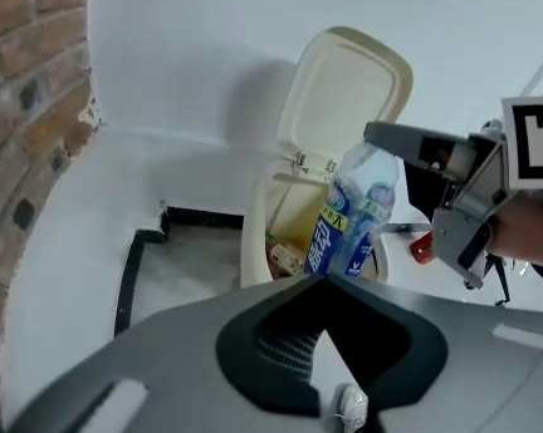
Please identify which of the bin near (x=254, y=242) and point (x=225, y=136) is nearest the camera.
bin near (x=254, y=242)

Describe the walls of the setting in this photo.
There is a plain white wall, with a patch of exposed brick at the left.

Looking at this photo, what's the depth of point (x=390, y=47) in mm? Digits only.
216

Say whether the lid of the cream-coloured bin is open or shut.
The lid of the bin is open.

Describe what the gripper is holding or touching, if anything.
The gripper is at a clear plastic bottle with a blue label.

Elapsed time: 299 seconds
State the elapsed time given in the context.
299 seconds

